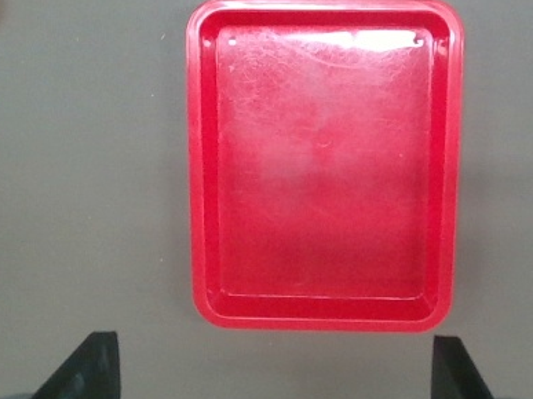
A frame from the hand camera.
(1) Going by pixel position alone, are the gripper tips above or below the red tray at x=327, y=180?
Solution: below
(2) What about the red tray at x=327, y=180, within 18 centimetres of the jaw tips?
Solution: no
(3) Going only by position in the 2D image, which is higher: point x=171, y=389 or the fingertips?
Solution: the fingertips
